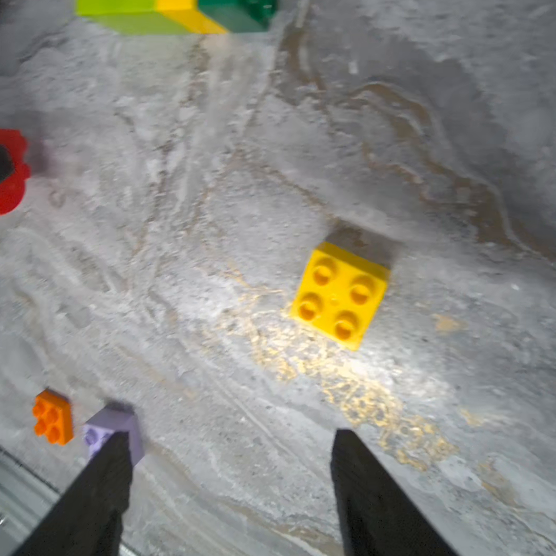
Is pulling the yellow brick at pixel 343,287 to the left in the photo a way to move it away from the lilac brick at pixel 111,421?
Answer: no
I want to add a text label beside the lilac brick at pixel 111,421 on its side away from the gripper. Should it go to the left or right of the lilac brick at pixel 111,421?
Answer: left
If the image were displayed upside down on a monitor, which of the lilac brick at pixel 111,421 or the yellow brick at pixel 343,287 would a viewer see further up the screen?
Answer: the lilac brick
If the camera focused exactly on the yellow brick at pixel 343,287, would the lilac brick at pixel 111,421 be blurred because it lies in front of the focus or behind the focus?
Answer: behind the focus
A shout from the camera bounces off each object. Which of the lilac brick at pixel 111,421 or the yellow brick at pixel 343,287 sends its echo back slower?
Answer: the lilac brick
